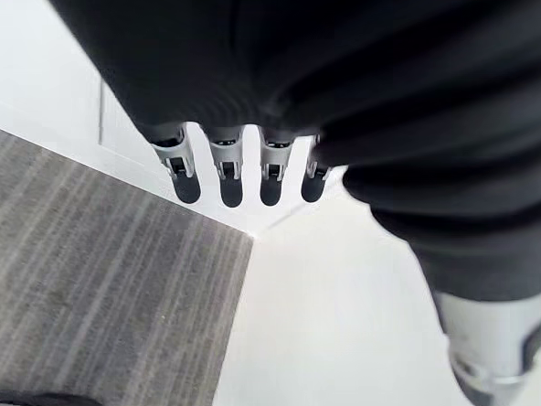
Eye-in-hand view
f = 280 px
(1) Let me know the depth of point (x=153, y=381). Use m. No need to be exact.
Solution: From where the picture was taken, point (x=153, y=381) is about 0.50m away.
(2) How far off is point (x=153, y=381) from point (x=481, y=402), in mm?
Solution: From point (x=481, y=402) to point (x=153, y=381) it is 540mm.
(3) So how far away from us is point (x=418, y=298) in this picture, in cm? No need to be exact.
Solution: Point (x=418, y=298) sits 25cm from the camera.
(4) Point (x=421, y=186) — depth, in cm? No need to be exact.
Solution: The distance between the lens and point (x=421, y=186) is 7cm.
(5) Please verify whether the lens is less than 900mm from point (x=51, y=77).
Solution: Yes
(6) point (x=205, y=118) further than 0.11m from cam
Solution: No
